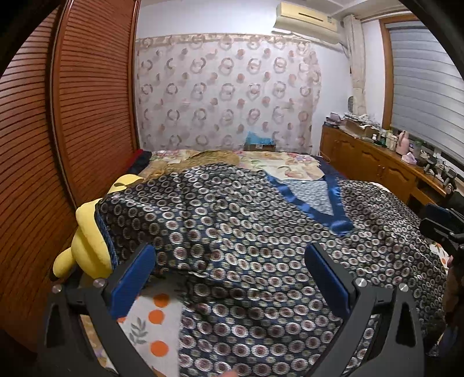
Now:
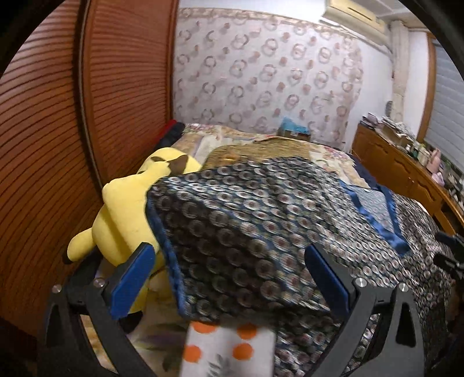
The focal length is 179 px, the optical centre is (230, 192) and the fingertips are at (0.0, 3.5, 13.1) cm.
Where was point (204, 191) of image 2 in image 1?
[131, 198]
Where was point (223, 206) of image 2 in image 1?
[139, 205]
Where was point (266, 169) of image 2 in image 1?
[182, 176]
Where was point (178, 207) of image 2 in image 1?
[111, 209]
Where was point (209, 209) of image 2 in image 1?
[128, 207]
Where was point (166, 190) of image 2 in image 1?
[106, 199]
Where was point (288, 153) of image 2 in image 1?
[214, 162]
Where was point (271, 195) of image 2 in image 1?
[180, 195]
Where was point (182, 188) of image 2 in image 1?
[117, 197]
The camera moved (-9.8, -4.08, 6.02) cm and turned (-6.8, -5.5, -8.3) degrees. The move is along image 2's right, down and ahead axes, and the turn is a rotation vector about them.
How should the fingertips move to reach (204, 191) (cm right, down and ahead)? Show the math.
In image 1: (131, 198)
Lens distortion: too large to triangulate
Estimated depth ≈ 18.5 cm
Right of the camera = (x - centre x) × depth / focal length = (204 - 230) × 18.5 / 179 = -2.7 cm
Down from the camera = (y - centre y) × depth / focal length = (191 - 192) × 18.5 / 179 = -0.1 cm
From the fingertips = (right, down, depth) - fingertips = (-2.7, -0.1, 18.5) - (0.0, 3.5, 13.1) = (-2.7, -3.6, 5.4) cm
If I closed now, would that point be between the fingertips? no
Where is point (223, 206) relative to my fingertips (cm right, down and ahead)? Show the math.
In image 1: (139, 205)
Lens distortion: too large to triangulate
Estimated depth ≈ 17.2 cm
Right of the camera = (x - centre x) × depth / focal length = (223 - 230) × 17.2 / 179 = -0.7 cm
Down from the camera = (y - centre y) × depth / focal length = (206 - 192) × 17.2 / 179 = 1.3 cm
From the fingertips = (right, down, depth) - fingertips = (-0.7, 1.3, 17.2) - (0.0, 3.5, 13.1) = (-0.7, -2.2, 4.1) cm
If I closed now, would that point be between the fingertips? no
